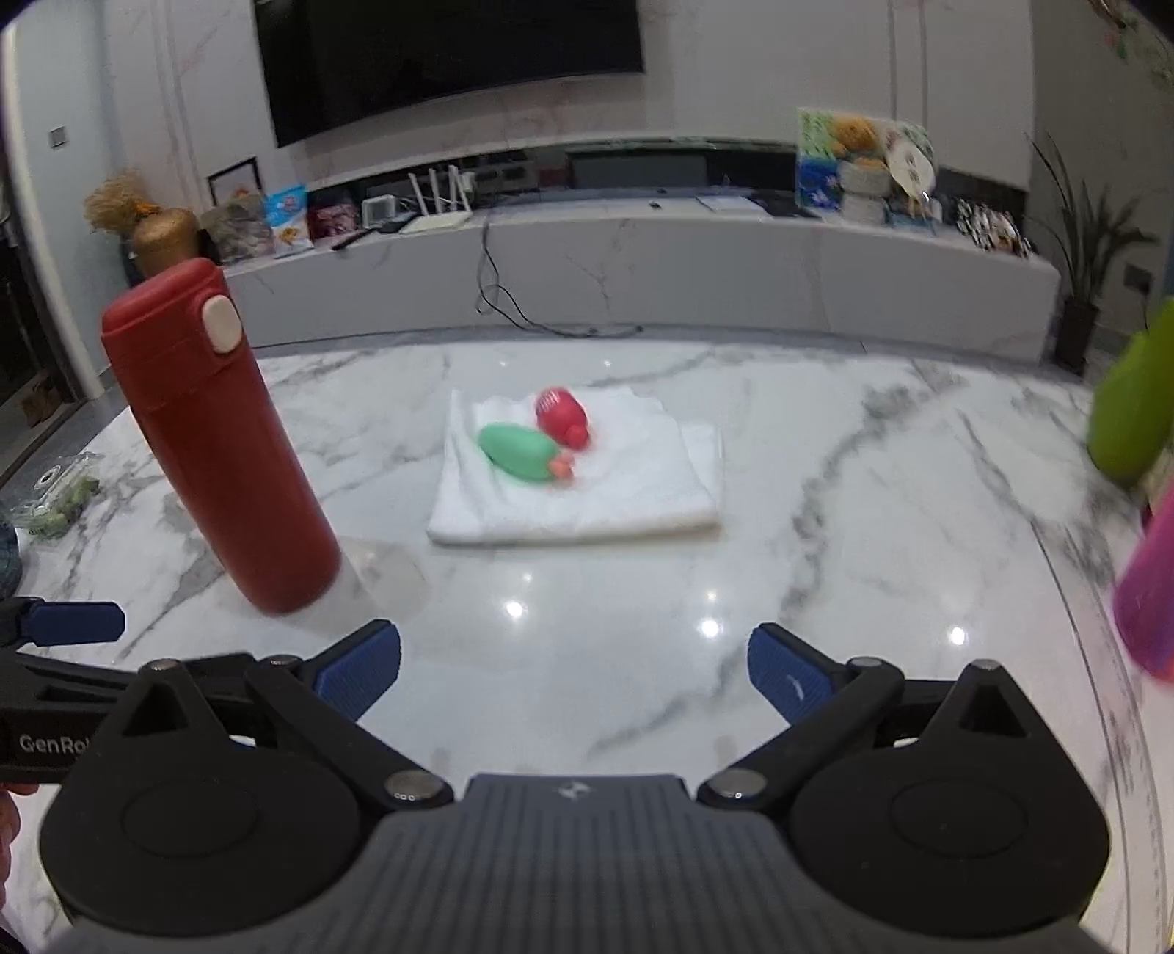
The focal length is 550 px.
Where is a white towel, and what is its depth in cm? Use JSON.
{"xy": [650, 475], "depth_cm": 29.9}
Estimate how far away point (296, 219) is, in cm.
150.3
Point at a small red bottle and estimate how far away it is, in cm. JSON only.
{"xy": [173, 336], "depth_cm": 16.3}
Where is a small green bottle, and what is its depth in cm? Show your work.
Location: (523, 452)
Opposite edges: (518, 477), (534, 429)
Size in the image = sqrt((534 - 518)^2 + (477 - 429)^2) = 51 px
Real size ≈ 2.9 cm
Depth = focal length * real size / size in the image = 550 * 2.9 / 51 = 31.3 cm
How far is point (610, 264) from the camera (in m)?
1.343
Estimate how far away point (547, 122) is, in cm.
132.4
